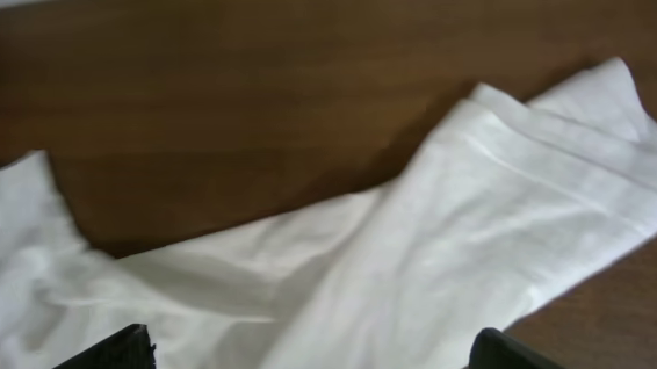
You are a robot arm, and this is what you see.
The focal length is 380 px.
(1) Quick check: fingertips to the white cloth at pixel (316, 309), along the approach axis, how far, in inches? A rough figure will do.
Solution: Looks like 5 in.
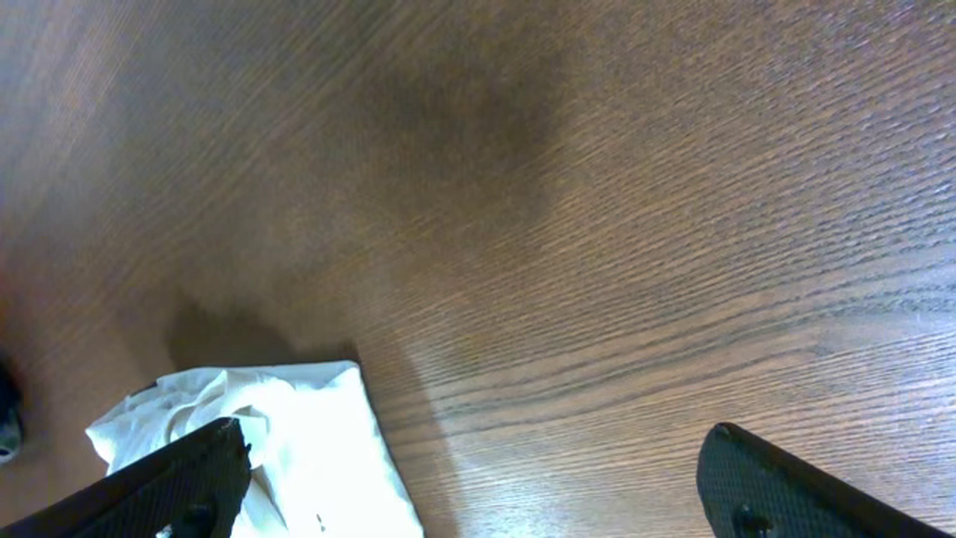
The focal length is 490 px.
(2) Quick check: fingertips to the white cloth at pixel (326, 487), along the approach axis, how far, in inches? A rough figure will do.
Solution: Looks like 5 in.
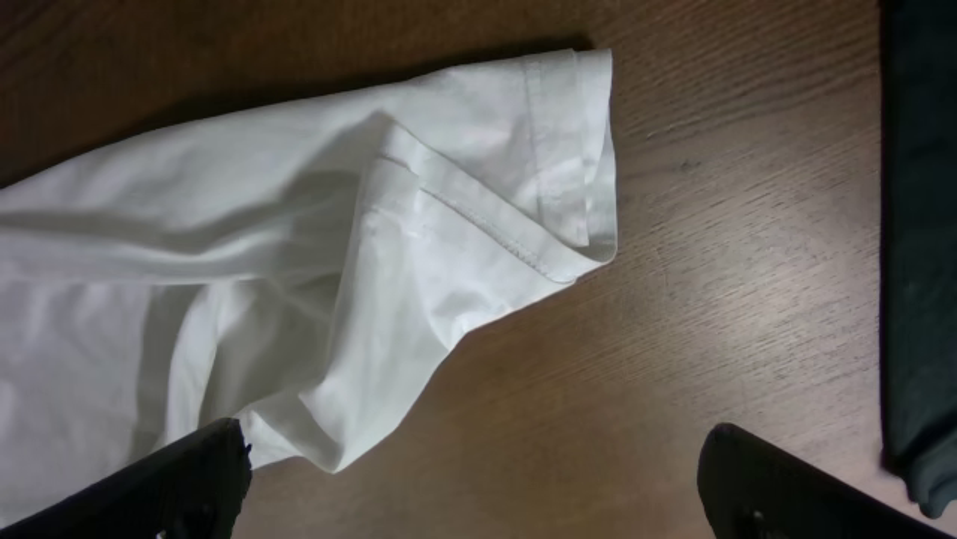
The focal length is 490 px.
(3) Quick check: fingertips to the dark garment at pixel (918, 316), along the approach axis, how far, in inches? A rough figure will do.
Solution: Looks like 6 in.
